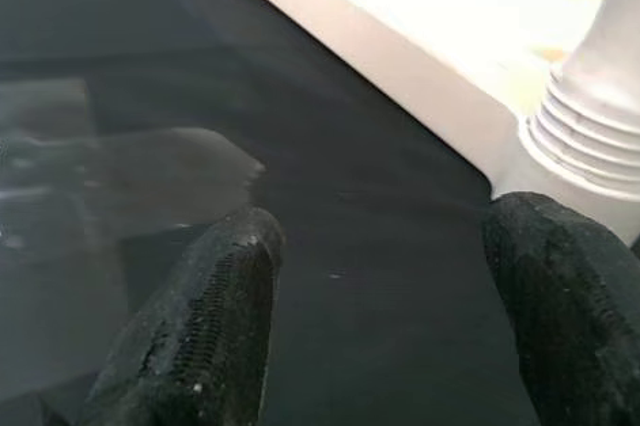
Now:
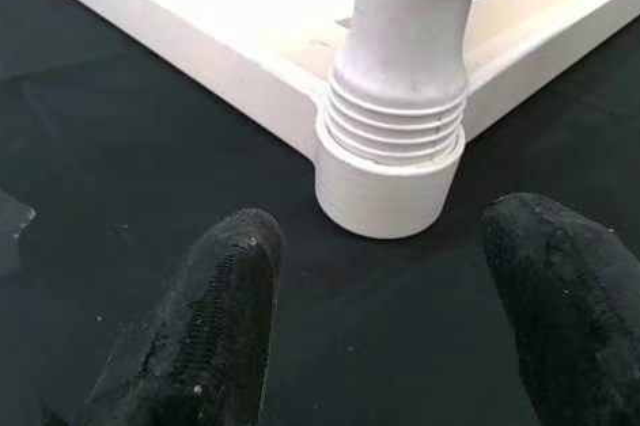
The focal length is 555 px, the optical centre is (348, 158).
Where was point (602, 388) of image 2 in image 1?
on the gripper
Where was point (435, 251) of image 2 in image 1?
hidden
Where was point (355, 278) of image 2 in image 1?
hidden
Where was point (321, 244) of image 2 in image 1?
hidden
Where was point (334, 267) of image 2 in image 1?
hidden
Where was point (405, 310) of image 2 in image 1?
hidden
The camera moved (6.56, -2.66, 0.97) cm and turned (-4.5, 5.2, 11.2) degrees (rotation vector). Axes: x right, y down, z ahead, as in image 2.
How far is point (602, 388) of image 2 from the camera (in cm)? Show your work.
In image 1: it moves with the camera, so can't triangulate
Estimated depth ≈ 6.3 cm
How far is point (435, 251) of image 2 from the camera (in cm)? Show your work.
In image 1: hidden, so can't triangulate
Estimated depth ≈ 21.8 cm
